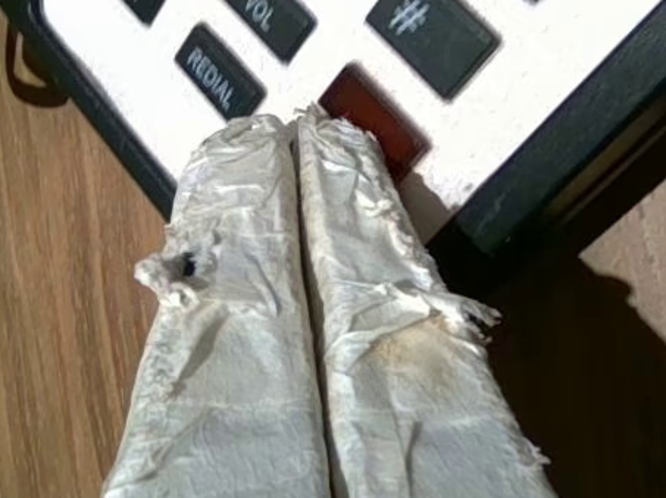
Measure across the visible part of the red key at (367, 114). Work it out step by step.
Physical size ≈ 1.5 cm
Edges: (334, 80), (416, 164)
Size in pixels = √((416 - 334)² + (164 - 80)²) = 117 px
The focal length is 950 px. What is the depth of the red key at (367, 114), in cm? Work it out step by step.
Distance from the camera = focal length · physical size / size in pixels = 950 · 1.5 / 117 = 12.2 cm
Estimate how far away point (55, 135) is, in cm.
20.6
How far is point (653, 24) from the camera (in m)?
0.098
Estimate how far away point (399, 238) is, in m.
0.097
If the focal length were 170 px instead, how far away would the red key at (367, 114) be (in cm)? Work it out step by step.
Distance from the camera = focal length · physical size / size in pixels = 170 · 1.5 / 117 = 2.2 cm
